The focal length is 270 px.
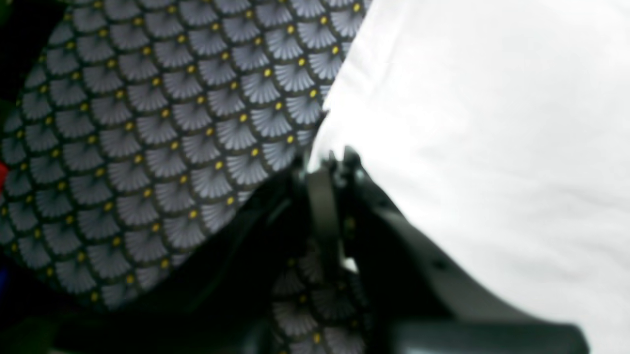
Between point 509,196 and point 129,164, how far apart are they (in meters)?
0.285

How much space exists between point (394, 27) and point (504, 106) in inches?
4.15

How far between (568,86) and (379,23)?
15.5 cm

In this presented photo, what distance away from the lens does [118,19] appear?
0.221 m

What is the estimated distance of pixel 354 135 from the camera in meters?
0.205

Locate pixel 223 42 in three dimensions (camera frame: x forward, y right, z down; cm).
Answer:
(21.6, -7.9, -11.1)

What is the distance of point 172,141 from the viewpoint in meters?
0.205

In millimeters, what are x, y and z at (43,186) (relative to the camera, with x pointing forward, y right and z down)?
(201, -213, 5)

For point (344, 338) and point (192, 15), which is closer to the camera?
point (344, 338)

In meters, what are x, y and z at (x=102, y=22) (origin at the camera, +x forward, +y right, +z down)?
(0.221, -0.183, -0.133)

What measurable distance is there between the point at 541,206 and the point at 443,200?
0.070 meters

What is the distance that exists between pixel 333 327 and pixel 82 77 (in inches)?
10.86

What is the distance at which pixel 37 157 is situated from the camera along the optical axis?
8.05 inches

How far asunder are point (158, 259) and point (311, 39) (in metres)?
0.205

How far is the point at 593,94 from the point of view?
0.204 meters

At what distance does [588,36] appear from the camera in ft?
0.690

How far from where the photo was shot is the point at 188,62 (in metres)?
0.214

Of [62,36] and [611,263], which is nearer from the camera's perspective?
[611,263]

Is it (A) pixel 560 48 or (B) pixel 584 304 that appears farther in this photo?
(A) pixel 560 48

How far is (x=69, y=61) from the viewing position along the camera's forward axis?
0.217m

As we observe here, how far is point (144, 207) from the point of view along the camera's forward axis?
0.650 ft
